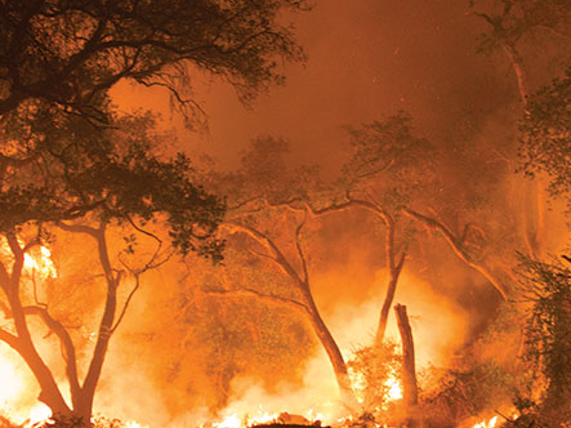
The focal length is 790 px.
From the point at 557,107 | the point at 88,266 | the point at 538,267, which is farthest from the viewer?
the point at 88,266

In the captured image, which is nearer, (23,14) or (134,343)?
(23,14)

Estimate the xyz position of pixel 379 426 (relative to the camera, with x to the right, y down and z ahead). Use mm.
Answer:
(3064, 6820, 25839)

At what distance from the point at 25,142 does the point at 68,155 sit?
201cm

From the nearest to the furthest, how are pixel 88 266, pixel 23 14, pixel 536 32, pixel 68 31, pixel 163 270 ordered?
pixel 23 14 < pixel 68 31 < pixel 536 32 < pixel 88 266 < pixel 163 270

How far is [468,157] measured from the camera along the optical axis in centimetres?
3695

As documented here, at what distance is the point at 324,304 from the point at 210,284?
10.6 meters

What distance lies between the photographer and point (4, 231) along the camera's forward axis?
15.1 metres

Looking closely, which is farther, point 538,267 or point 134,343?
point 134,343

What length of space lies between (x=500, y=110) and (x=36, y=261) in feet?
71.5

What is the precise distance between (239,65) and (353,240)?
1174 inches

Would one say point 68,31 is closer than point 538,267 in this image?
Yes

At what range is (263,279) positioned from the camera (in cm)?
3423

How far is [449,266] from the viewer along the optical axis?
43.6 m

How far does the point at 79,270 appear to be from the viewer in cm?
3288

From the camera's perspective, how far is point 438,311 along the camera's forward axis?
43.3 metres

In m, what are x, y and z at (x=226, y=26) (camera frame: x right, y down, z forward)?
(-1.14, -3.65, 15.16)

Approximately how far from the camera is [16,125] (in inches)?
671

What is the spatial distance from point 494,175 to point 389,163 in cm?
868

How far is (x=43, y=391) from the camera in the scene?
2197 cm

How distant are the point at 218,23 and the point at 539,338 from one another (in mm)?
9640

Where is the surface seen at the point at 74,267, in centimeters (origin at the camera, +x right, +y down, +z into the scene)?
(-873, 217, 3320)

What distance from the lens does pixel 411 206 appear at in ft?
111
